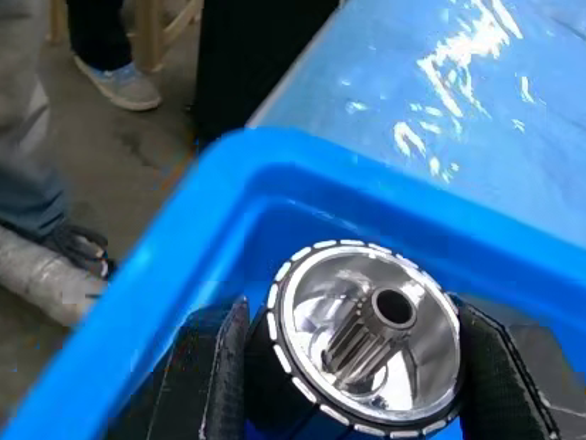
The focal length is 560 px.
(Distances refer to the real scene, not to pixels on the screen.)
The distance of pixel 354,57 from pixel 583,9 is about 22.8 cm.
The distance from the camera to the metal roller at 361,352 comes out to 8.2 cm.
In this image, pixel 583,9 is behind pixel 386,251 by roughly 32.0 cm.
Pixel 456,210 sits 13.4 cm from the camera.
